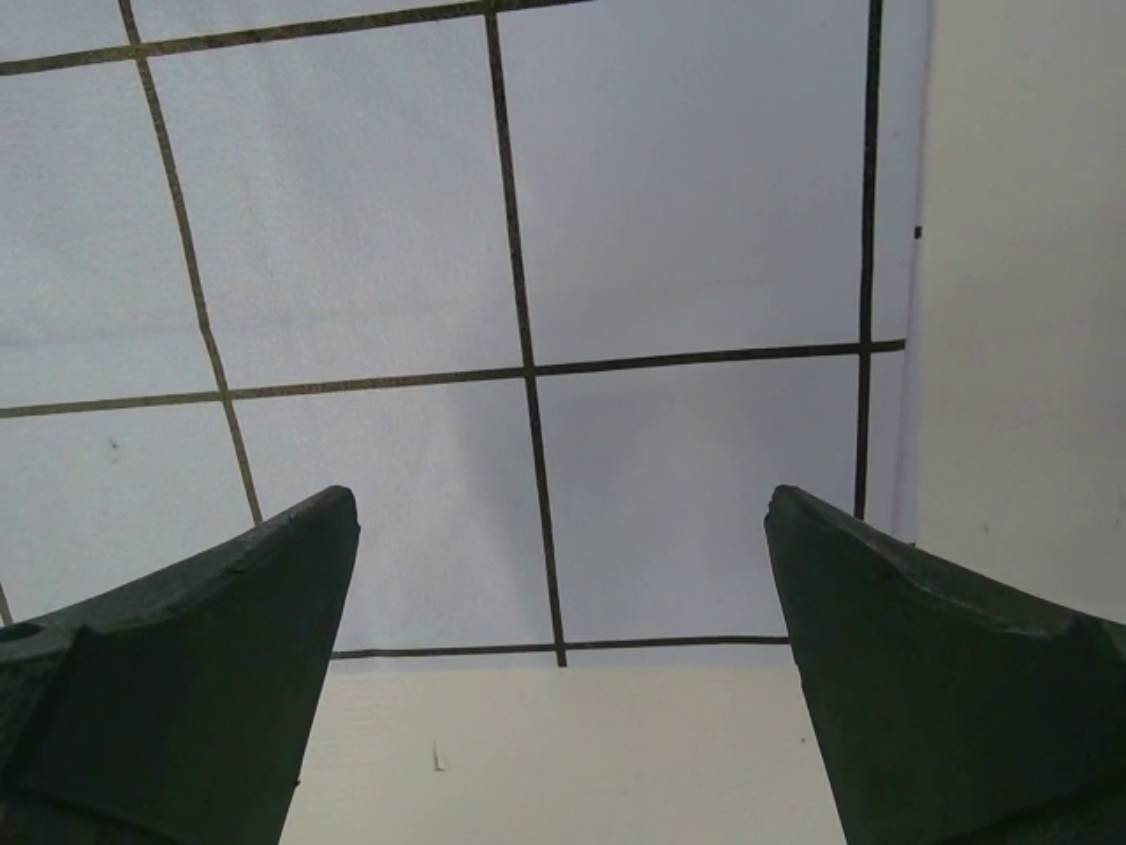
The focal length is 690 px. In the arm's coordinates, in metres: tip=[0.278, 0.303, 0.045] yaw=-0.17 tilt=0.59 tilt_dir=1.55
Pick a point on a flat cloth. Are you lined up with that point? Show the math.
Flat cloth: pixel (526, 266)
Spot straight below the gripper: (572, 446)
Gap right in the picture ≈ -0.011 m
Gap up in the picture ≈ 0.047 m
Picture right, in the arm's axes = (cos(yaw), sin(yaw)) = (cos(-0.17), sin(-0.17)) = (0.986, -0.169)
Picture up, in the arm's axes = (-sin(yaw), cos(yaw)) = (0.169, 0.986)
Move = gap right * picture right + gap up * picture up = -0.011 * (0.986, -0.169) + 0.047 * (0.169, 0.986) = (-0.003, 0.048) m
New position = tip + move = (0.278, 0.303) + (-0.003, 0.048) = (0.275, 0.351) m
Length of the move = sqrt((-0.003)^2 + 0.048^2) = 0.048 m
Lined up (within 0.02 m)? 0.048 >= 0.02, so no
